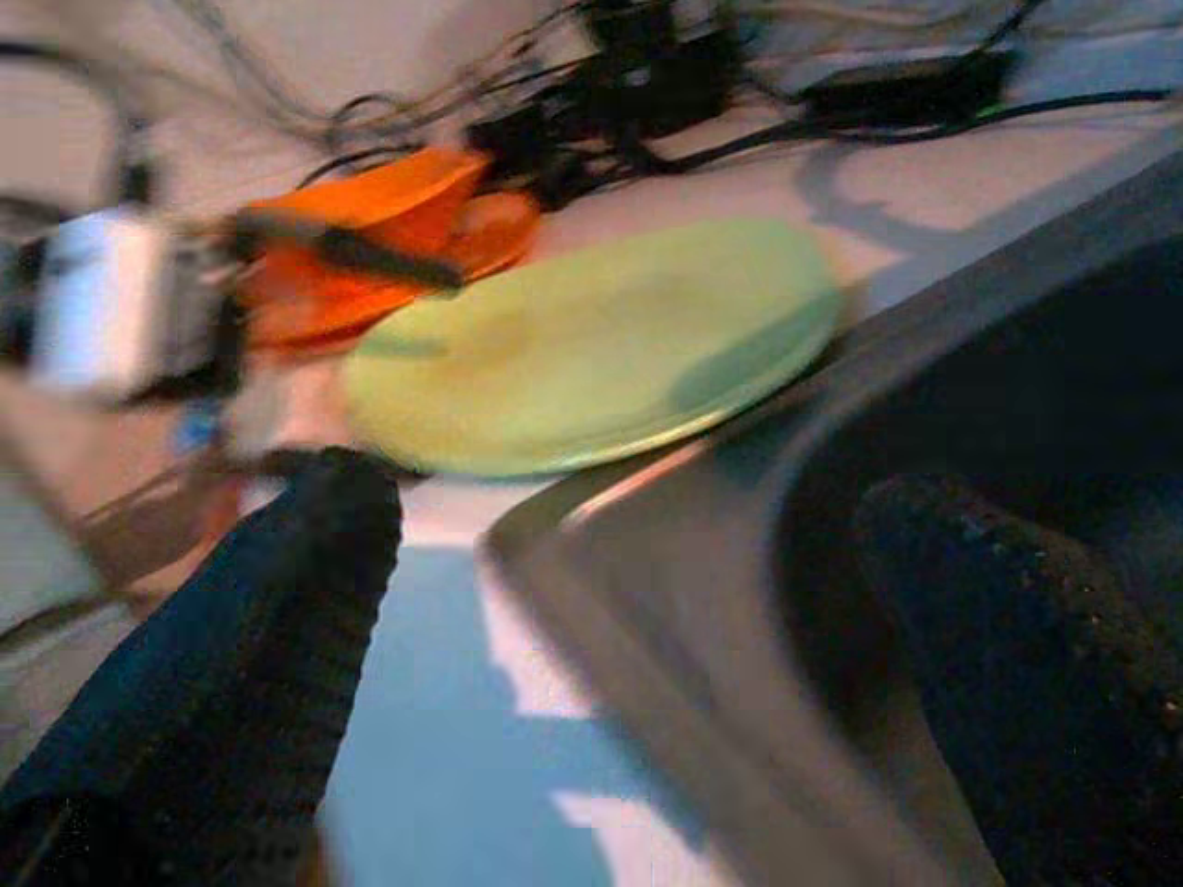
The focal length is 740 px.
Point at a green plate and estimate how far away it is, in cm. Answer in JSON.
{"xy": [605, 352], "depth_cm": 33.3}
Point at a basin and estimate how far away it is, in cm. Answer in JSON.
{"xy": [692, 573], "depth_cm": 21.1}
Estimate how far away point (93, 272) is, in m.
0.190
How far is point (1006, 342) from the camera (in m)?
0.296
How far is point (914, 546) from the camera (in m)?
0.087
